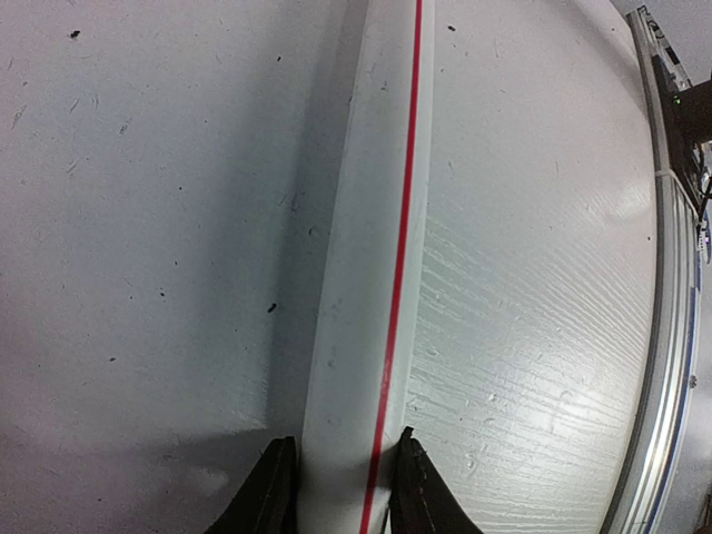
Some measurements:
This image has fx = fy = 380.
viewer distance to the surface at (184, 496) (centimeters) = 8
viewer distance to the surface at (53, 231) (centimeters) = 8
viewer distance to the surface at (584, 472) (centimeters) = 16
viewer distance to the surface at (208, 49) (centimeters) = 10
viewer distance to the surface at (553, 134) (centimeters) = 17
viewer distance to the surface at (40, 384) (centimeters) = 7
